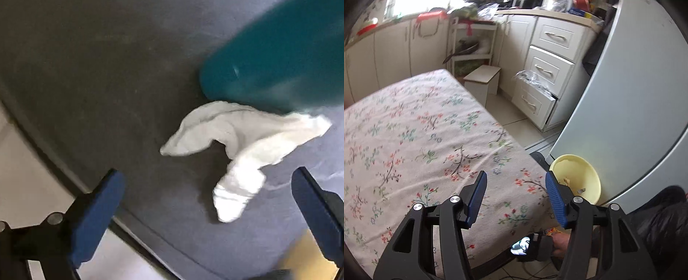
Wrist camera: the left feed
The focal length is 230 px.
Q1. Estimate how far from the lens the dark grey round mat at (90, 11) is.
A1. 13.7 cm.

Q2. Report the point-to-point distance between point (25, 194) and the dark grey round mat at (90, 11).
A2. 13.9 cm.

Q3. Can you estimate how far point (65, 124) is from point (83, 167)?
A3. 3.0 cm.

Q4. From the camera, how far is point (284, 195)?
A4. 15.9 cm.

